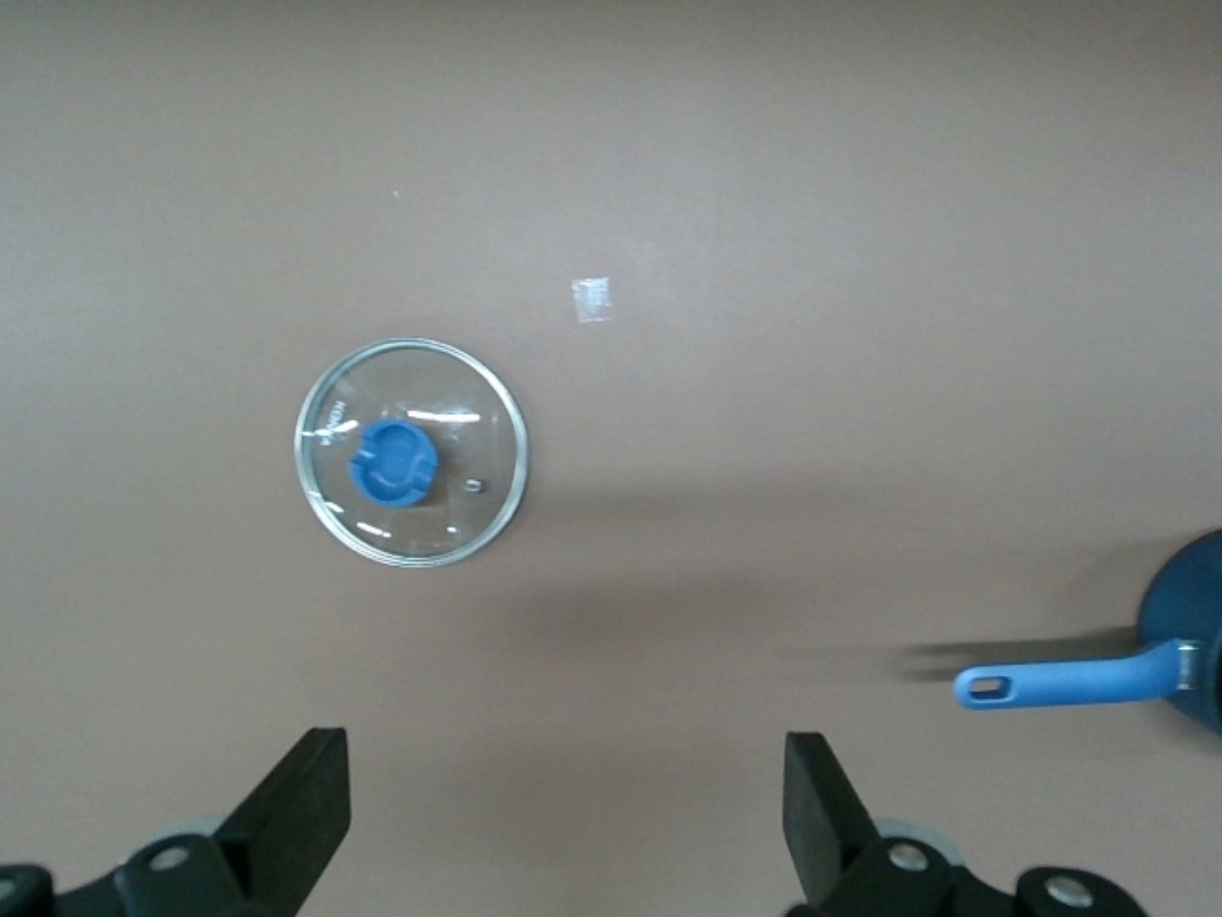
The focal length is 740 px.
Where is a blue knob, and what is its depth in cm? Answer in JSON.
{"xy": [392, 469], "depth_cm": 51.1}
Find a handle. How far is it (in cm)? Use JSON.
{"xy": [1156, 673], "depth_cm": 47.5}
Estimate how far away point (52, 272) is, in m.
0.543
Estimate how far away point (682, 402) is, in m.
0.544
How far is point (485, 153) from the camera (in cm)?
52.3
